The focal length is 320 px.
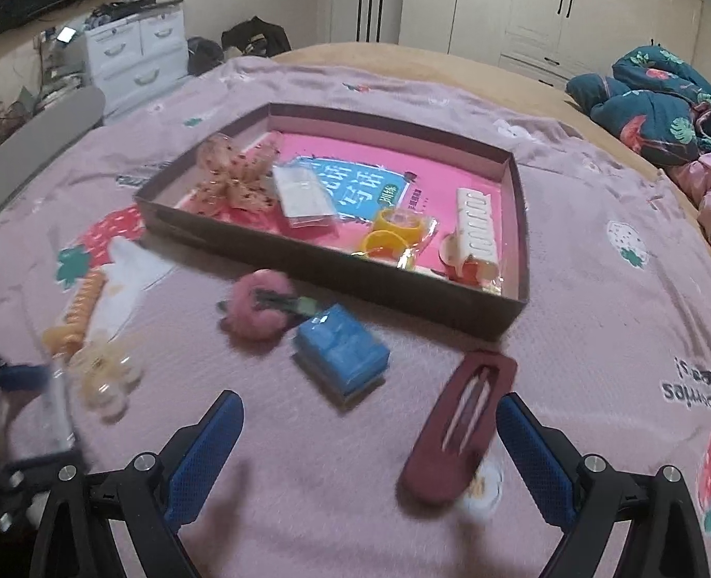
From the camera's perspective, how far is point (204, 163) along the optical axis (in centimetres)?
25.1

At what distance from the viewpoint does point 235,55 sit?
1391 mm

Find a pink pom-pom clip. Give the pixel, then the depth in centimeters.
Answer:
[261, 307], 15.8 centimeters

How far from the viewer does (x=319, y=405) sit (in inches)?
5.98

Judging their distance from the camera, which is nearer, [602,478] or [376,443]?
[602,478]

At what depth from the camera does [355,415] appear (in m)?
0.149

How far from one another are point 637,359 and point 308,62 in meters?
0.986

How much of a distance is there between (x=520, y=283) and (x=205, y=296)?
0.202 m

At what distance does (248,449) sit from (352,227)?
0.174 metres

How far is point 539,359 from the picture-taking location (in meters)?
0.172

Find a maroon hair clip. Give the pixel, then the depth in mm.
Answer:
[458, 427], 132 mm

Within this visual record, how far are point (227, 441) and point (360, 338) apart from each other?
0.082 metres

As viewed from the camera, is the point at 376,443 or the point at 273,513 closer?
the point at 273,513

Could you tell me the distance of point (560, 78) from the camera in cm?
164.3

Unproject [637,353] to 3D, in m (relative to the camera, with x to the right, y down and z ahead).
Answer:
(0.219, 0.047, 0.170)

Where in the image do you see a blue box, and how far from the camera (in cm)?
(341,354), 14.7 cm

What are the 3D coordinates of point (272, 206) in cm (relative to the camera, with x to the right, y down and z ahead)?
(-6.3, -6.3, 23.2)

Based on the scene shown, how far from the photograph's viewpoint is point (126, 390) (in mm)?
144

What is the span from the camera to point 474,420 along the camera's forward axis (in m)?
0.133

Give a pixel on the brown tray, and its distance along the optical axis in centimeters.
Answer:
(336, 269), 18.5 centimeters

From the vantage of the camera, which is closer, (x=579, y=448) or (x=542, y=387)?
(x=579, y=448)
